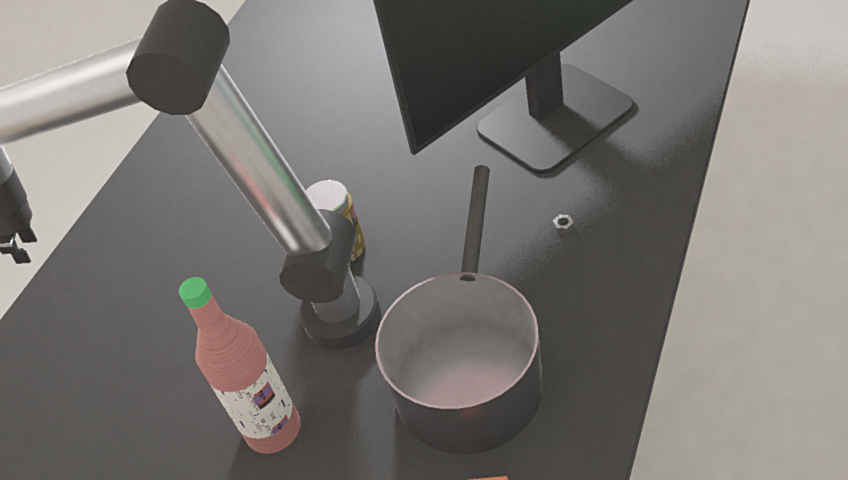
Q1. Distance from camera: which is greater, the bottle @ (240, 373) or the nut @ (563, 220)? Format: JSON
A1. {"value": "nut"}

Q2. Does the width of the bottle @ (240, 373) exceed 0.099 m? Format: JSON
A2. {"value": false}

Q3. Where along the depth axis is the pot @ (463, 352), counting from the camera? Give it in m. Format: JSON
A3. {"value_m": 1.25}

